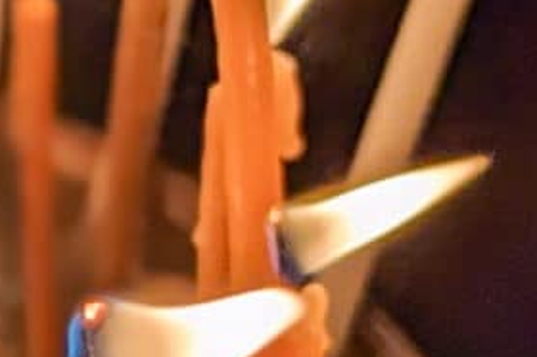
Estimate the physical length of the yellow flame at column 367, row 210 from the picture. Report lengths in centimetres. A rough figure will do.
3cm
Estimate depth: the candle flame at column 181, row 340. Report lengths in centimetres. A rough figure will do.
39cm
